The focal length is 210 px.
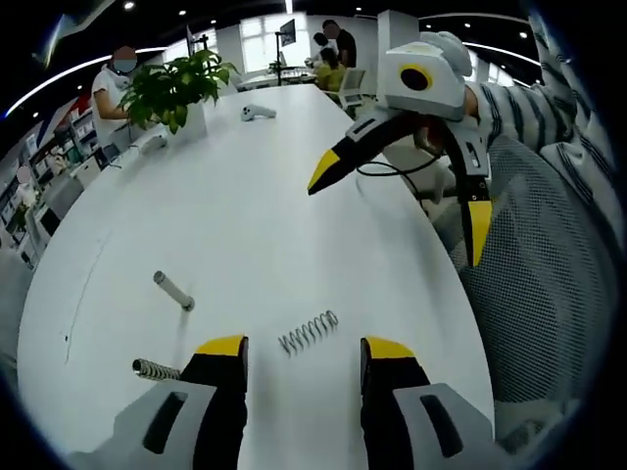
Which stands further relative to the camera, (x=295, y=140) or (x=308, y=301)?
(x=295, y=140)

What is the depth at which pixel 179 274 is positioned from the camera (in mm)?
214

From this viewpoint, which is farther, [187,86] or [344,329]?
[187,86]

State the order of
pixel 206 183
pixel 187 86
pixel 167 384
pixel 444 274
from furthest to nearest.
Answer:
pixel 187 86 > pixel 206 183 > pixel 444 274 > pixel 167 384

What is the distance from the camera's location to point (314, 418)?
0.120m

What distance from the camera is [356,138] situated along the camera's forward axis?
17.7 cm

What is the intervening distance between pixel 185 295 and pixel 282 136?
43.0 centimetres

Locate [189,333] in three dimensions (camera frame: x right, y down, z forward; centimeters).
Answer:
(-11.9, 8.9, 16.8)

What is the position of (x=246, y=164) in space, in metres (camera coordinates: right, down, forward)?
(-0.123, -0.155, 0.375)

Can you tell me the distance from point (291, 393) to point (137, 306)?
0.208 m

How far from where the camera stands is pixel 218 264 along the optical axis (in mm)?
222

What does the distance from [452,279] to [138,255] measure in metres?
0.425

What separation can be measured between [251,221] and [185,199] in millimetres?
159

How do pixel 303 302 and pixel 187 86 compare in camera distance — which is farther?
pixel 187 86

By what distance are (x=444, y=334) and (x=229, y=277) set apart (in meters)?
0.229

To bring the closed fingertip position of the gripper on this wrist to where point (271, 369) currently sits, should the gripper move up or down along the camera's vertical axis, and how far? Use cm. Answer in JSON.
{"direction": "down", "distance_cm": 4.7}

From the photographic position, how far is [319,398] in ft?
0.433

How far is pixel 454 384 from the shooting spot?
0.397ft

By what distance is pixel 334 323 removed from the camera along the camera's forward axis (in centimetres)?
17.4

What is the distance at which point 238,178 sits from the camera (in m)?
0.341

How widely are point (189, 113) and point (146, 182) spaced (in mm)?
265

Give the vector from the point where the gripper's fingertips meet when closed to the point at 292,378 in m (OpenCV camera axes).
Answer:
(-0.017, 0.052, 0.029)

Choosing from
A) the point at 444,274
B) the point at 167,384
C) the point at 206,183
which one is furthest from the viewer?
the point at 206,183

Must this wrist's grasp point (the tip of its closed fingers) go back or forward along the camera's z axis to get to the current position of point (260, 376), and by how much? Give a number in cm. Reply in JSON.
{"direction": "forward", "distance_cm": 2.9}

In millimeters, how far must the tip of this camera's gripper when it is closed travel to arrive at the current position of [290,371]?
60

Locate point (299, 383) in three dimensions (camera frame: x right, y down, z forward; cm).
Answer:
(-0.8, 11.4, 14.1)

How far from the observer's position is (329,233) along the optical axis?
0.805 feet
